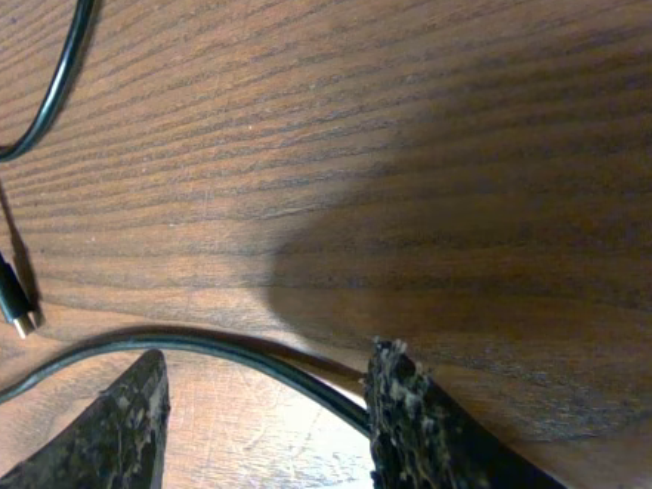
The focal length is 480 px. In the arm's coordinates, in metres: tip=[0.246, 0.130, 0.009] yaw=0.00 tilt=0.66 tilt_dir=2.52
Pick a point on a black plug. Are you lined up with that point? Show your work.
Black plug: pixel (11, 296)
Going straight down, the gripper lands at: (306, 363)
Gap right in the image ≈ -0.113 m
Gap up in the image ≈ 0.003 m
Image right, in the arm's axes = (cos(yaw), sin(yaw)) = (cos(0.00), sin(0.00)) = (1.000, 0.000)
Image up, in the arm's axes = (-sin(yaw), cos(yaw)) = (0.000, 1.000)
Move = gap right · image right + gap up · image up = -0.113 · (1.000, 0.000) + 0.003 · (0.000, 1.000) = (-0.113, 0.003) m
Target = tip + move = (0.246, 0.130) + (-0.113, 0.003) = (0.133, 0.133) m
Length of the move = √((-0.113)² + 0.003²) = 0.113 m
Lined up (within 0.02 m)? 0.113 ≥ 0.02, so no
